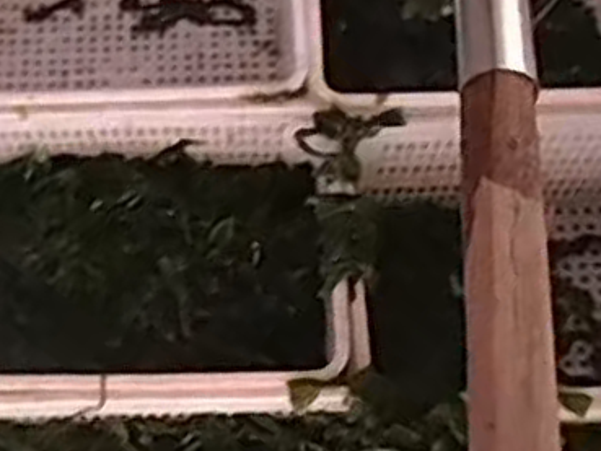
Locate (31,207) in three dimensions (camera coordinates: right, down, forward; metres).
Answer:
(-0.353, -0.023, 1.422)

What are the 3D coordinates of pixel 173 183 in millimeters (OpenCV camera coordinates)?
(-160, -53, 1372)

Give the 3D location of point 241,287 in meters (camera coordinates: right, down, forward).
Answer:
(-0.073, 0.077, 1.366)

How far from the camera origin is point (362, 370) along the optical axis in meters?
1.268

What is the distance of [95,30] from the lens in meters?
1.699

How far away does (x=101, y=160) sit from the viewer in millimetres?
1441

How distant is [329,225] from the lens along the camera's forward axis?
1319 millimetres

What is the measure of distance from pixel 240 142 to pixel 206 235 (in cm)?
13.4

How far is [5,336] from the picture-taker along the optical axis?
1317 mm

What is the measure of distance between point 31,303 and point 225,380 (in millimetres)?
266

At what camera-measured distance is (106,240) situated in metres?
1.320

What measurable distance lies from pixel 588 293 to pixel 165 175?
62.7 centimetres

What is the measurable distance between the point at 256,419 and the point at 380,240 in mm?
258

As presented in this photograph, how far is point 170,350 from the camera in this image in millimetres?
1315

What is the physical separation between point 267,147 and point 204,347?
27.2 cm

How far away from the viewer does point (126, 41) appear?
1687 millimetres

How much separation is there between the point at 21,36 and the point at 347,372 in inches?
31.21

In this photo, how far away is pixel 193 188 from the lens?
4.514 feet
